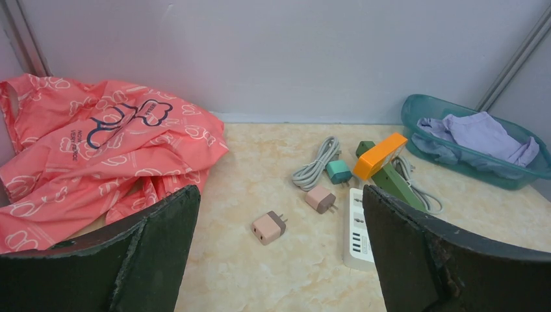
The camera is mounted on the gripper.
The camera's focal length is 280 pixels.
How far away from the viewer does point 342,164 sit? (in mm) 617
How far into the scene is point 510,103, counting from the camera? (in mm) 845
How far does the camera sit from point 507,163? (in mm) 637
